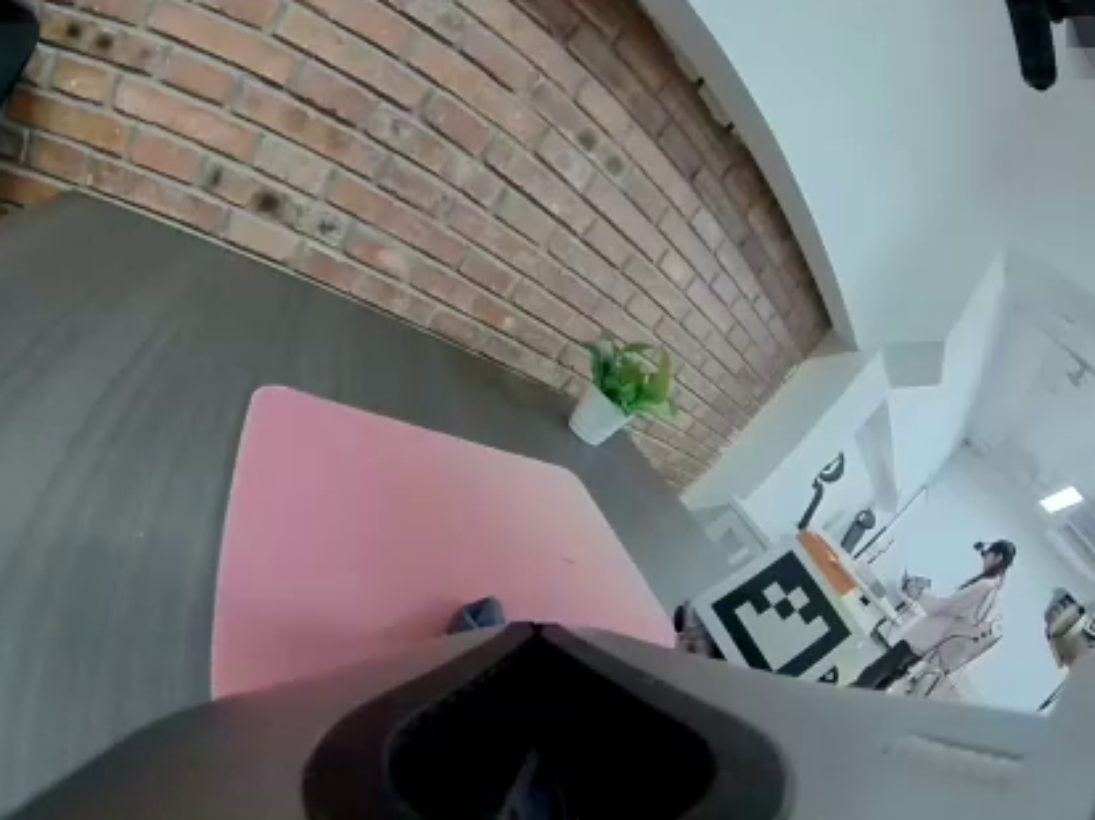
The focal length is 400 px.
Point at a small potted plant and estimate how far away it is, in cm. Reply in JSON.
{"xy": [628, 374], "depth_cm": 74.2}
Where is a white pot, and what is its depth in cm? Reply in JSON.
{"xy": [593, 421], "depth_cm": 75.2}
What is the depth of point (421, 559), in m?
0.304
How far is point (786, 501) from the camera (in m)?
1.511
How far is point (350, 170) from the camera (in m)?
0.501
